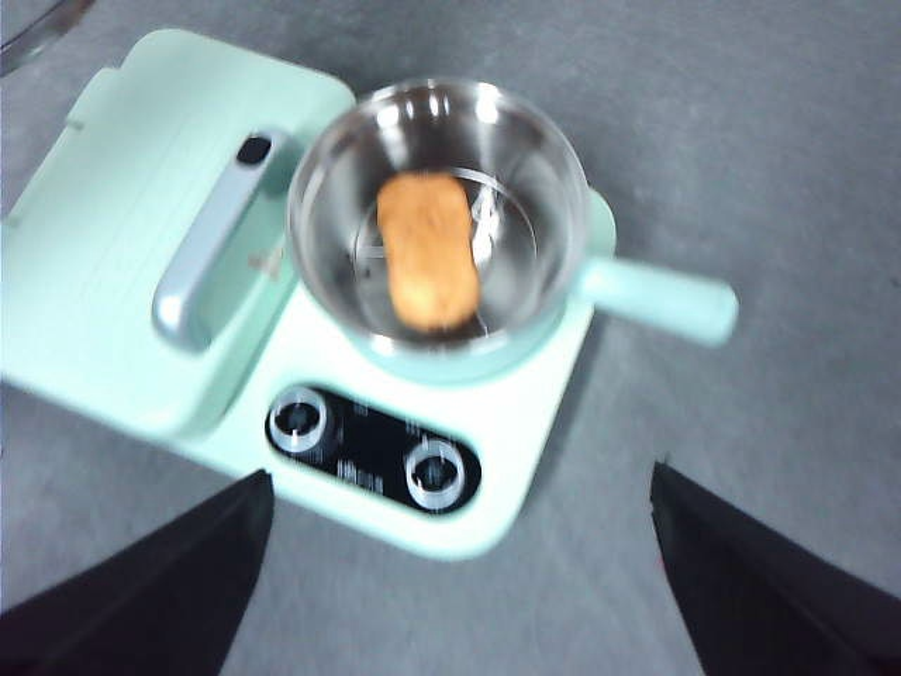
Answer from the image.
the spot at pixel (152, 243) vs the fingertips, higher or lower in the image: higher
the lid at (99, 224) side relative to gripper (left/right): left
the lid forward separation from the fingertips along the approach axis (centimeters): 27.9
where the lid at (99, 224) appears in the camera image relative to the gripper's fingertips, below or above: above
